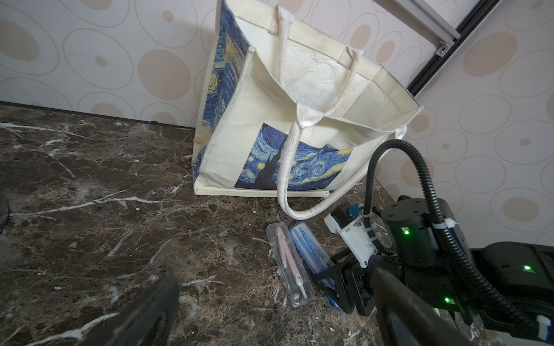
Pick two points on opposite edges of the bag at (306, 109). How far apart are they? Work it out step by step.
Physical span ≈ 30.6 cm
Edge pixels: (282, 208), (325, 35)
Span in the image = √((325 - 282)² + (208 - 35)²) = 178 px
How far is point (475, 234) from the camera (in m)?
0.558
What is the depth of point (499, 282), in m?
0.191
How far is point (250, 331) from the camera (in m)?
0.275
